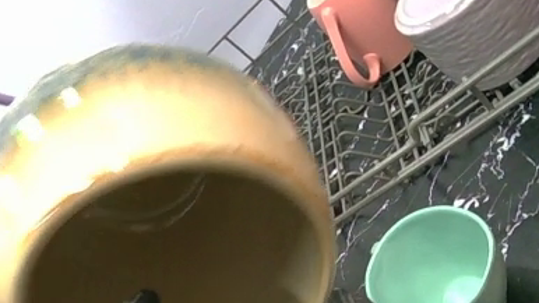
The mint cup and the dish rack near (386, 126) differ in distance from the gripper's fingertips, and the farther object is the dish rack.
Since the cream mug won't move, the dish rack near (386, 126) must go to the left in the image to meet it.
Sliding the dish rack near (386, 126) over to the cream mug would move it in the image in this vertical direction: down.
